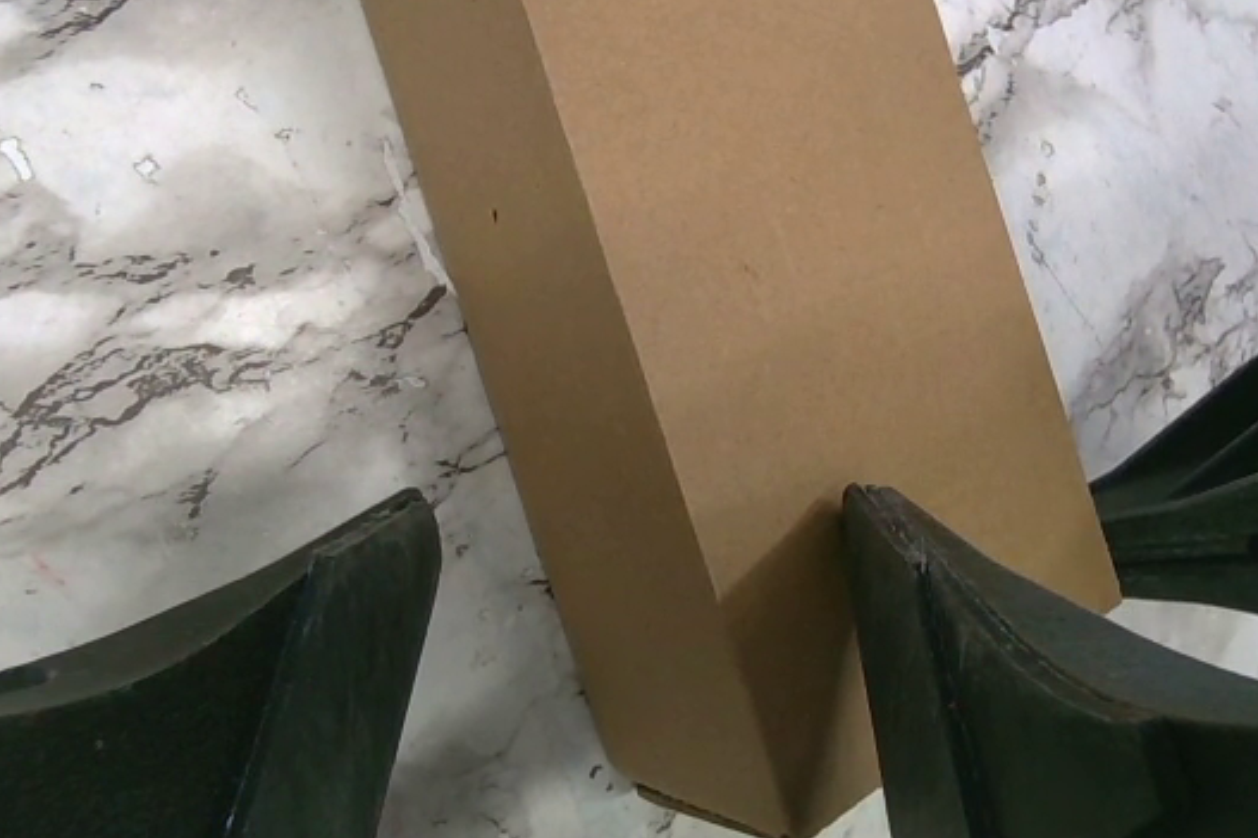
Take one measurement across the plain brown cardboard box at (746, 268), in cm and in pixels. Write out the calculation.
Real span ≈ 10.2 cm
Edges: (478, 354), (992, 190)
Apparent span = sqrt((992 - 478)^2 + (354 - 190)^2) = 540 px
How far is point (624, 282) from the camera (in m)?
0.134
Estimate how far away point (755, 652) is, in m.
0.136
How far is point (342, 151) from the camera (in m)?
0.166
